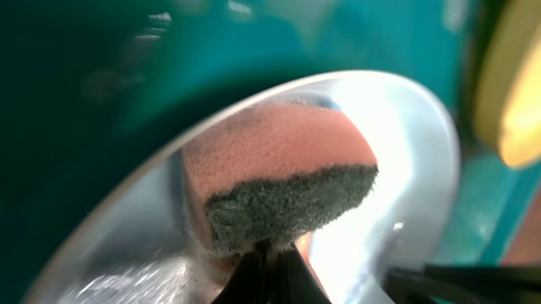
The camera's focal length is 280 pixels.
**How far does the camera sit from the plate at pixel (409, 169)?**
15.0cm.

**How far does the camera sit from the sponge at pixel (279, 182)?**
8.7cm.

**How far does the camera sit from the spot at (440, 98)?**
14.6cm.

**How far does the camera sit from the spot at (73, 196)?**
7.5cm.

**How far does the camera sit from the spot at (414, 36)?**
11.8cm.

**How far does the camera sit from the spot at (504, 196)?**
26.6cm.

